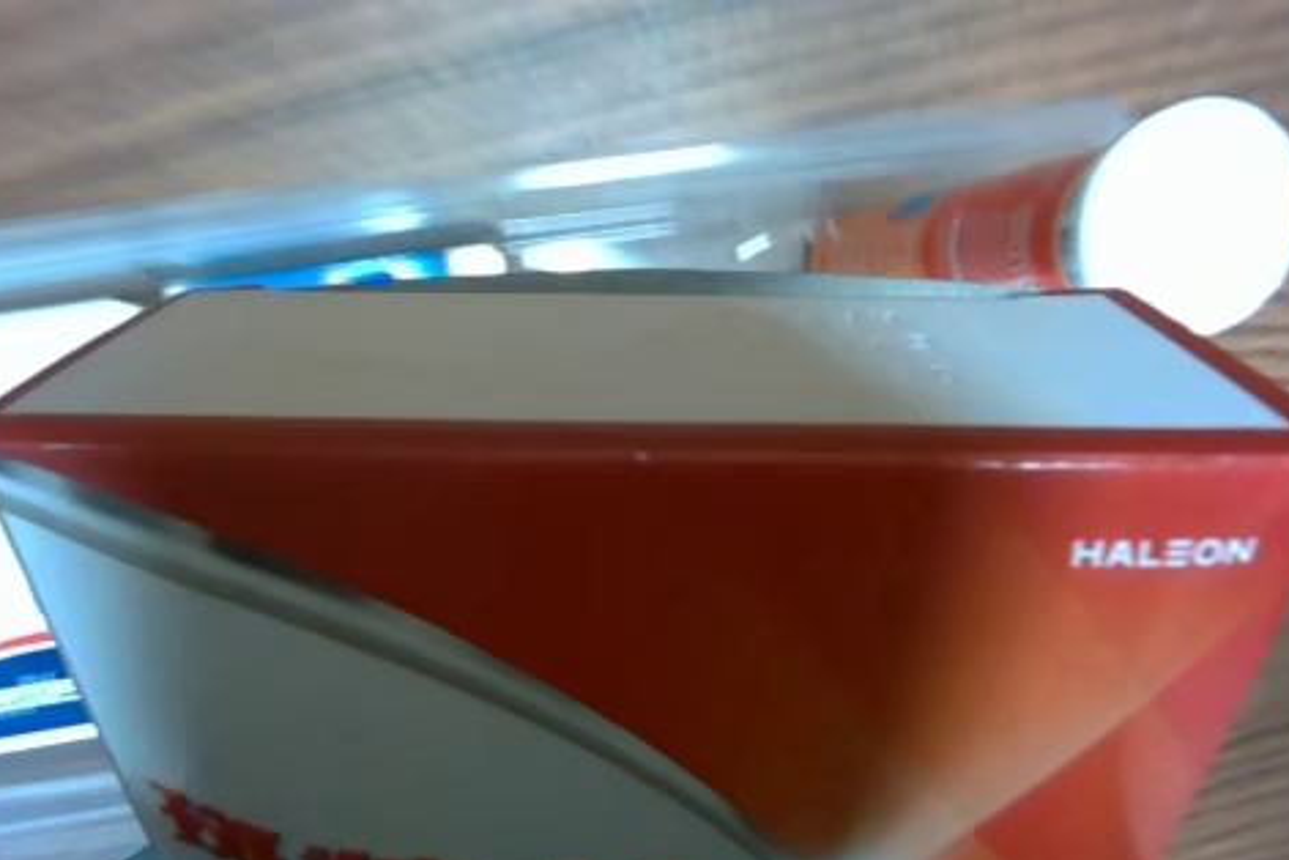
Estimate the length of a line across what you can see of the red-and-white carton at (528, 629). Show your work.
True span ≈ 7.3 cm
Endpoints: (53, 629), (1276, 629)
Span in the image = 1276 - 53 = 1223 px
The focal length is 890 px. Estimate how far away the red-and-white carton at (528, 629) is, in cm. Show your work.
Distance = focal length * true span / span in the image = 890 * 7.3 / 1223 = 5.3 cm
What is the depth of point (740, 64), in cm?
25.0
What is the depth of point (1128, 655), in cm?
5.1
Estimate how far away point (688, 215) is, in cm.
25.8
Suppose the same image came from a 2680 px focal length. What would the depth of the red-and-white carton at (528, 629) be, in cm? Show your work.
Distance = focal length * true span / span in the image = 2680 * 7.3 / 1223 = 16.0 cm
